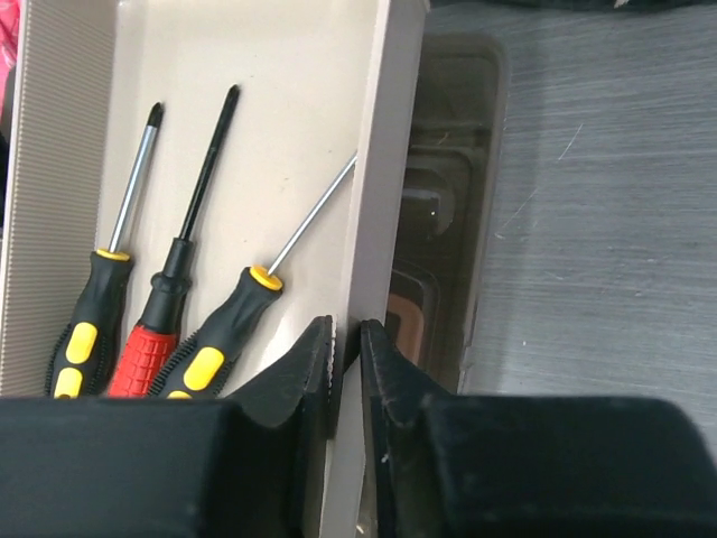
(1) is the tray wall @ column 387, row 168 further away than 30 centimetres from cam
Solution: no
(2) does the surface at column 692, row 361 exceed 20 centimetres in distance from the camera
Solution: yes
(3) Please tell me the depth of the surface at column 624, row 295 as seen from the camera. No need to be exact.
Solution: roughly 29 centimetres
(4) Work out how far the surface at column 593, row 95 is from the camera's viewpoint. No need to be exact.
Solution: roughly 30 centimetres
